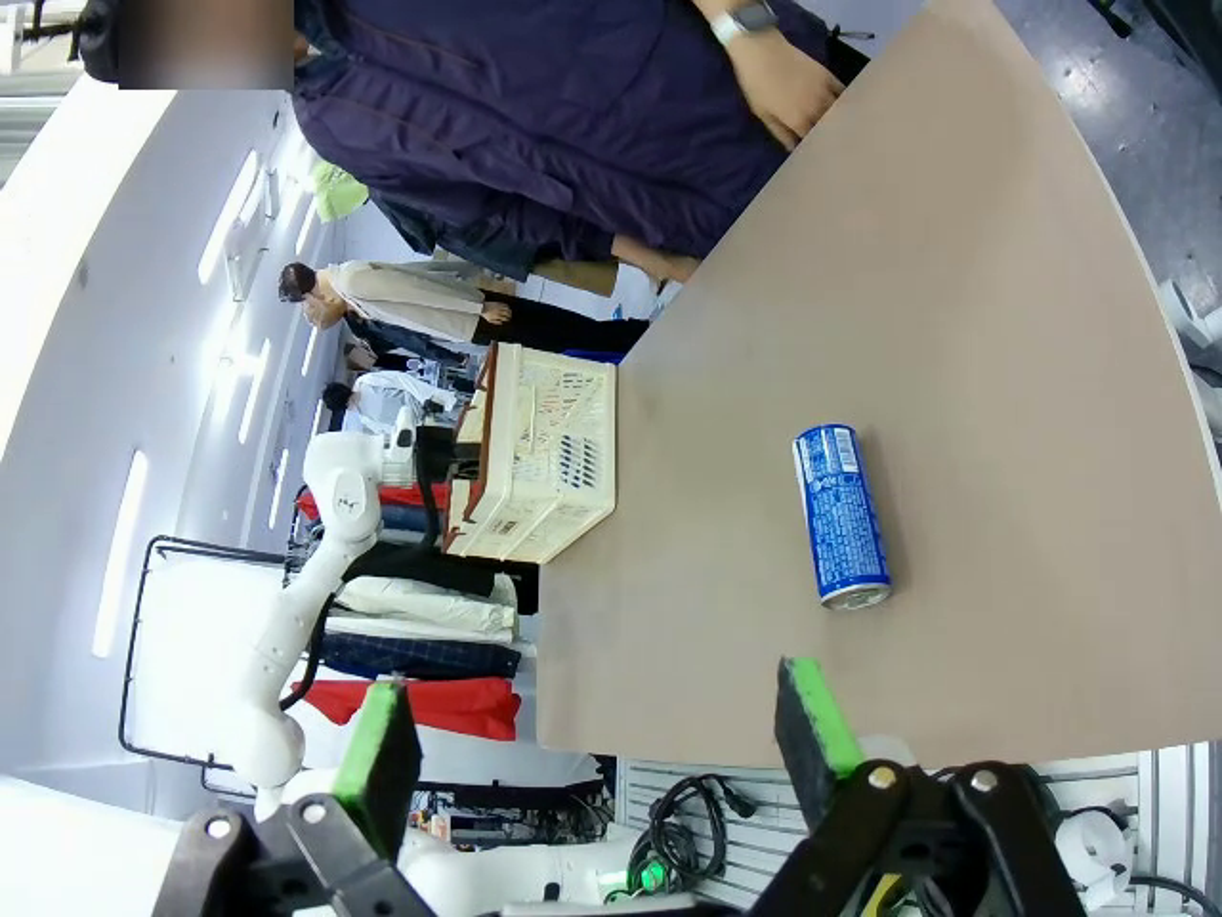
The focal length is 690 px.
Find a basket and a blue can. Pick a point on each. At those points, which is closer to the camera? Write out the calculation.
Basket: at (541, 425), depth ≈ 101.7 cm
Blue can: at (842, 524), depth ≈ 46.7 cm
Depths: 46.7 < 101.7
Closer to the camera: blue can
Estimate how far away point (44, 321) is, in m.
2.139
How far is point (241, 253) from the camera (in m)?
4.401
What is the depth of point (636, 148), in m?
0.712
